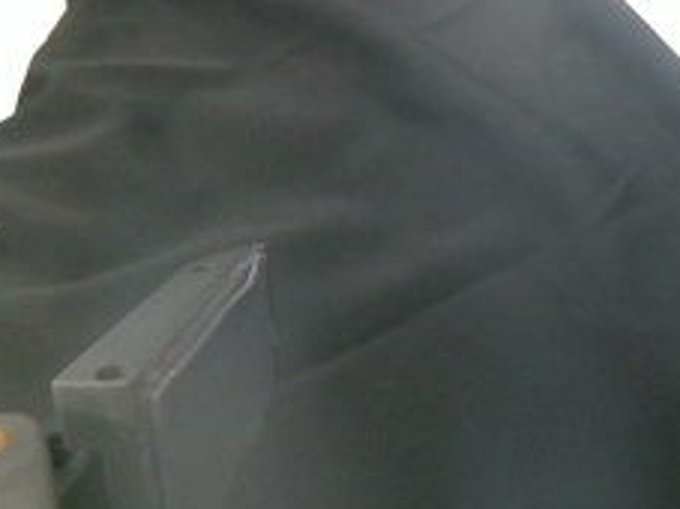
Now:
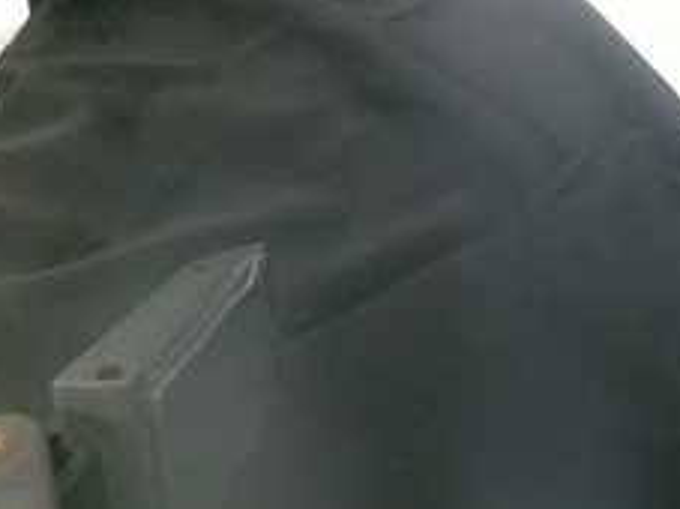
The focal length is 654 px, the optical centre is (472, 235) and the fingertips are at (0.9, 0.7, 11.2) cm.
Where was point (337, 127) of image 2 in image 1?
[370, 138]
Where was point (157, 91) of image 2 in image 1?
[187, 95]
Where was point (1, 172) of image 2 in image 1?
[32, 177]
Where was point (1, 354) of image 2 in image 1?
[32, 368]
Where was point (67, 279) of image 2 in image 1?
[97, 292]
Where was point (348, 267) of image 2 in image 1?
[374, 284]
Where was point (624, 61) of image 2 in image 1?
[674, 75]
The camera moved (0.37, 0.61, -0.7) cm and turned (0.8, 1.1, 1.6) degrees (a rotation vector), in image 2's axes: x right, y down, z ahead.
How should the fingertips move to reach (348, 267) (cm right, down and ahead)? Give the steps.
In image 1: (374, 284)
Lens distortion: small
Without the rotation = (374, 284) rotated by (-0.8, -1.1, -1.6) degrees = (363, 296)
Shift in y = 296 − 267 = 29 px
Pixels from centre = 296 − 235 = 61 px
Depth = (focal length × move down − pixels from centre × move ahead) / shift = (654 × 0.61 − 61 × (-0.7)) / 29 = (398.94 − (-42.7)) / 29 = 441.64 / 29 = 15.2 cm
Right of the camera = (x − centre x) × depth / focal length = (348 − 472) × 15.2 / 654 = -2.9 cm
Down from the camera = (y − centre y) × depth / focal length = (267 − 235) × 15.2 / 654 = 0.7 cm
Offset = (right, down, depth) − fingertips = (-2.9, 0.7, 15.2) − (0.9, 0.7, 11.2) = (-3.8, 0.0, 4.0) cm
Would closing now pinch that exact spot? no
